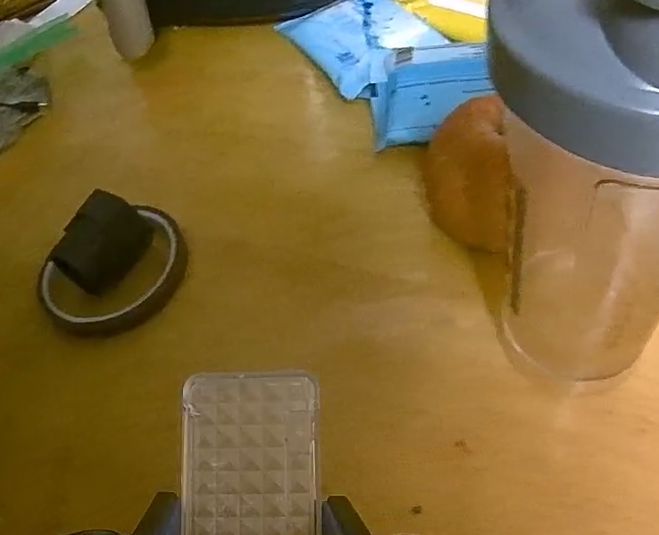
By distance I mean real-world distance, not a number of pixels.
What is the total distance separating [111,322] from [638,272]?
0.838 feet

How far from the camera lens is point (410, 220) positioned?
361mm

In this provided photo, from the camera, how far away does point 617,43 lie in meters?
0.15

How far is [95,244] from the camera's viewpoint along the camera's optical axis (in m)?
0.34

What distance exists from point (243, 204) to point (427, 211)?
0.11 m

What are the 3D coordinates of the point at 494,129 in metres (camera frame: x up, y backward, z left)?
(0.065, -0.303, -0.077)

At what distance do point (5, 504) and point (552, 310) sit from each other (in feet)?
0.89

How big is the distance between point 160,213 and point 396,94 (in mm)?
153

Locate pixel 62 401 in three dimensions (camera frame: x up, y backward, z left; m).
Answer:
(-0.068, -0.324, 0.138)

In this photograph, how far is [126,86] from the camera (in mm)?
484

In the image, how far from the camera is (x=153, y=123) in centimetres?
44.9

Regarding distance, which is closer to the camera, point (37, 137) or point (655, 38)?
point (655, 38)

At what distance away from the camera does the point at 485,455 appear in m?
0.28

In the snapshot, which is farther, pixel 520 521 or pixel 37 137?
pixel 37 137

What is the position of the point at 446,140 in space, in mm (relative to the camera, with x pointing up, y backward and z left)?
(61, -315, -57)

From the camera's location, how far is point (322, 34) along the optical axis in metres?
0.45

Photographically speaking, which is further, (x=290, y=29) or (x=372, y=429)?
(x=290, y=29)

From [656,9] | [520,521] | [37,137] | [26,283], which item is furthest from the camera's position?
[37,137]

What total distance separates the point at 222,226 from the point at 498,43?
0.765ft

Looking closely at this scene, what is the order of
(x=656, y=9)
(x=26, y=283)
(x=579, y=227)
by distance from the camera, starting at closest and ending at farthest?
(x=656, y=9)
(x=579, y=227)
(x=26, y=283)

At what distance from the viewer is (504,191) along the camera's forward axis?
0.30m

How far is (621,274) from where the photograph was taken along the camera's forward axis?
0.692ft

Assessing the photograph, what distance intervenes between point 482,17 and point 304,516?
0.37m
